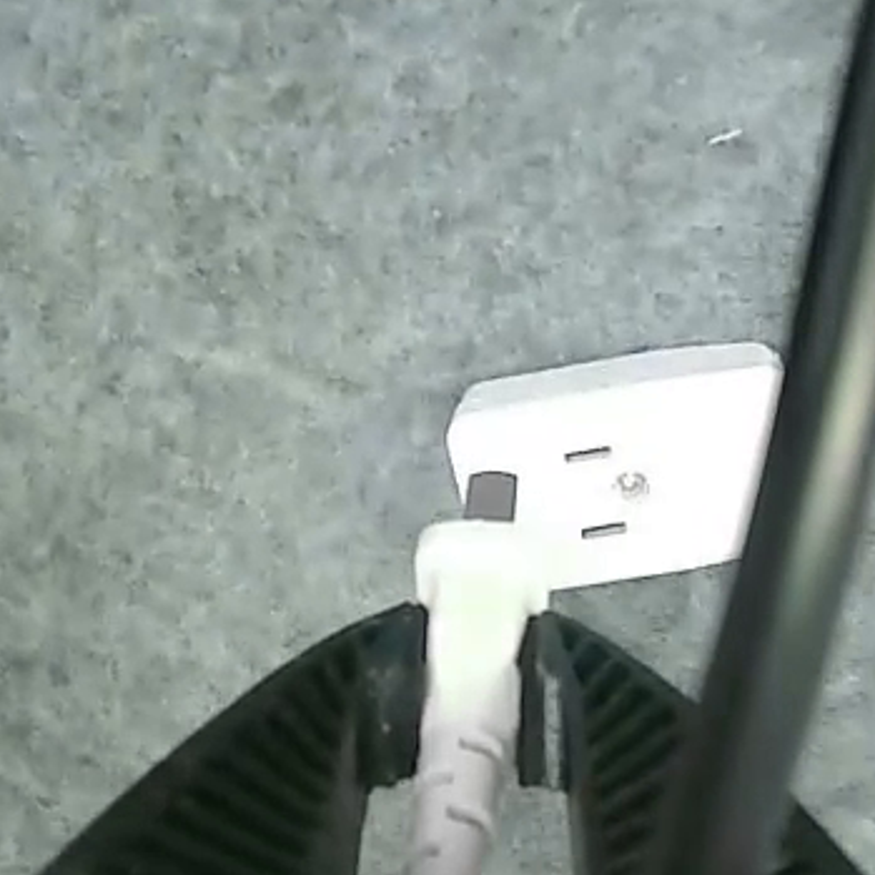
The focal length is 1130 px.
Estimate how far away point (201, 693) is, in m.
0.211
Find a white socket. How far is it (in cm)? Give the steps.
Position in the image: (615, 465)
Endpoints: (606, 360), (640, 576)
Apparent size = √((640 - 606)² + (576 - 360)²) = 219 px
Actual size ≈ 3.3 cm
Depth = focal length · actual size / apparent size = 1130 · 3.3 / 219 = 17.0 cm
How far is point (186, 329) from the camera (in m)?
0.183
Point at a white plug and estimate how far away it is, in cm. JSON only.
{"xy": [465, 690], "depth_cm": 12.8}
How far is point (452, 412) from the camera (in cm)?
18.3
